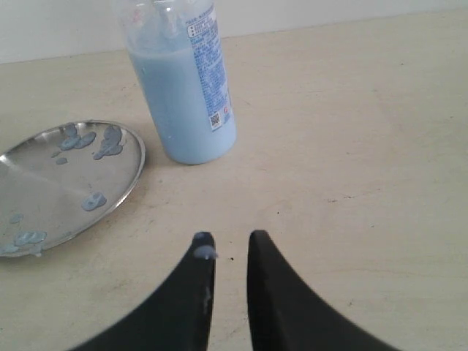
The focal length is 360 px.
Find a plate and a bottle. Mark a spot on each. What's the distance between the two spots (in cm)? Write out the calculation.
Plate: pixel (72, 173), depth: about 40.4 cm
Bottle: pixel (172, 43), depth: about 30.3 cm
Offset in the image plane: about 17.1 cm
Depth offset = 40.4 - 30.3 = 10.1 cm
Total distance = sqrt(offset in the image plane^2 + depth offset^2) = sqrt(17.1^2 + 10.1^2) = 19.9 cm
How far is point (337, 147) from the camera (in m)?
0.374
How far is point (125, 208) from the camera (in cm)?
35.4
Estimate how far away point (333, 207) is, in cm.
31.4
